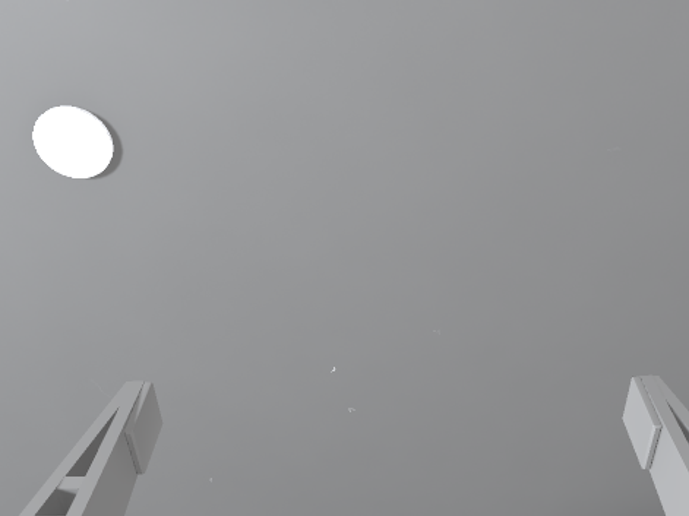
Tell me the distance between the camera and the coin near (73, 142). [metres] 0.234
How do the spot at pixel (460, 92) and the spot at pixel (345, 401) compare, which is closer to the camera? spot at pixel (460, 92)
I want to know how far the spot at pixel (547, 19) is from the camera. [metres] 0.211
